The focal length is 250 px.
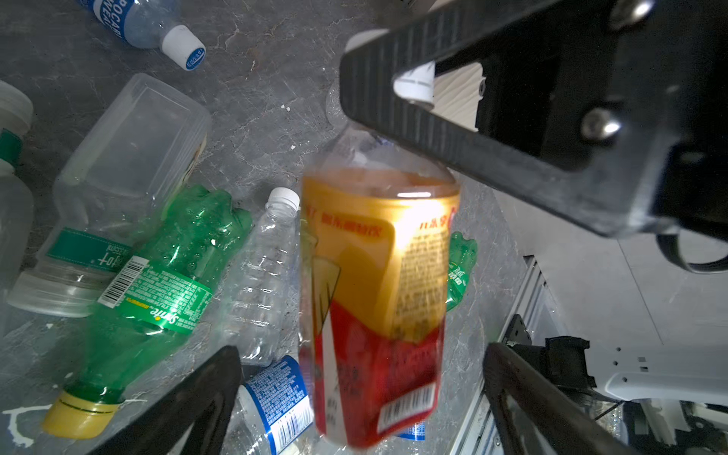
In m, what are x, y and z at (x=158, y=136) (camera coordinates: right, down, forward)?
(-0.154, -0.055, 0.191)

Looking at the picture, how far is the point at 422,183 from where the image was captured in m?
0.077

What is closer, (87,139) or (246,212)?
(87,139)

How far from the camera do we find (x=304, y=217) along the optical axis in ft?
0.278

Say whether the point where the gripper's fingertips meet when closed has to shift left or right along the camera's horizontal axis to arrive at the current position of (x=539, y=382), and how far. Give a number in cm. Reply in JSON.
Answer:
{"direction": "right", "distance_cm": 5.1}

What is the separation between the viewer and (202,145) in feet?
0.736

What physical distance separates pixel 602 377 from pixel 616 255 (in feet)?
1.183

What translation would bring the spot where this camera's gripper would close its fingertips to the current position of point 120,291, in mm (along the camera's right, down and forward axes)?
(-154, -5, 67)

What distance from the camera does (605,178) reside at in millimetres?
63

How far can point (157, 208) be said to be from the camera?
0.189 m

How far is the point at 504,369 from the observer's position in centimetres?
8.2

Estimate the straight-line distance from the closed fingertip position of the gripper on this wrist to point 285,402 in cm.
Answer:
14.9

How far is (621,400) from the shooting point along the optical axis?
35.7 centimetres

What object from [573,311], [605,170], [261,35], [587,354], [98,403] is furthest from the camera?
[573,311]

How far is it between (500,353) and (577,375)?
0.430 metres

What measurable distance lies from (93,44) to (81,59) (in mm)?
19

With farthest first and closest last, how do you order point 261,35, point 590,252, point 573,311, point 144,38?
point 573,311 → point 590,252 → point 261,35 → point 144,38

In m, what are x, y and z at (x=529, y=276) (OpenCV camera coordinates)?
(0.424, 0.148, 0.651)

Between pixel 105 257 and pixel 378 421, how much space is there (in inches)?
8.03

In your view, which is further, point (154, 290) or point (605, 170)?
point (154, 290)

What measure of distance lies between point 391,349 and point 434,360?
2.0cm

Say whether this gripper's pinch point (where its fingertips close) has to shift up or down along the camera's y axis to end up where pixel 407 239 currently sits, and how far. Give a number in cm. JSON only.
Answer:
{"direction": "up", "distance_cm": 4.4}

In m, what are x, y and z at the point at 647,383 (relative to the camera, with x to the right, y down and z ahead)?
(0.353, 0.197, 0.317)

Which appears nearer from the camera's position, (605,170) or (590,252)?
(605,170)

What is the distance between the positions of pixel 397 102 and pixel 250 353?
0.256m

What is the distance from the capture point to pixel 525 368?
7.9 cm

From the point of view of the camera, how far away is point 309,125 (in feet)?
1.153
